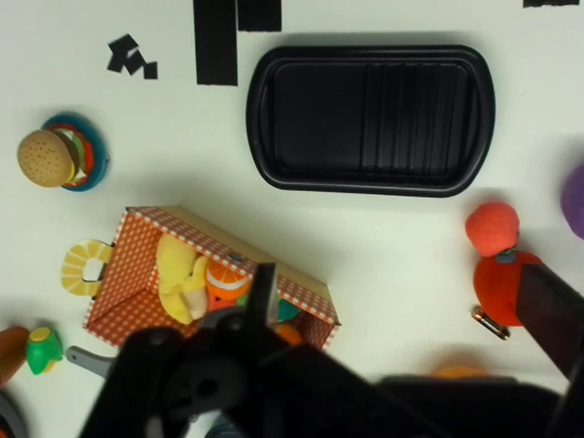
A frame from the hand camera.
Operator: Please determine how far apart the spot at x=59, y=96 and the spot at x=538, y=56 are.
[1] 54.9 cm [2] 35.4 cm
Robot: [1] 54.9 cm
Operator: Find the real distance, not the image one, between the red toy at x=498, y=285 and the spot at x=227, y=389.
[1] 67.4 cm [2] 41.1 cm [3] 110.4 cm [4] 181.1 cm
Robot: [2] 41.1 cm
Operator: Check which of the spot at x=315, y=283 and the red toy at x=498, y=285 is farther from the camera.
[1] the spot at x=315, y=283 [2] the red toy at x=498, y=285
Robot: [1] the spot at x=315, y=283
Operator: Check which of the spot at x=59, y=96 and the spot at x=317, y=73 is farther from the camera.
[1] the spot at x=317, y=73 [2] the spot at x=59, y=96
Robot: [2] the spot at x=59, y=96
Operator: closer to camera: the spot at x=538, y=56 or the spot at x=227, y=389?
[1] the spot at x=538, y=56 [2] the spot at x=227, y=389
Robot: [2] the spot at x=227, y=389
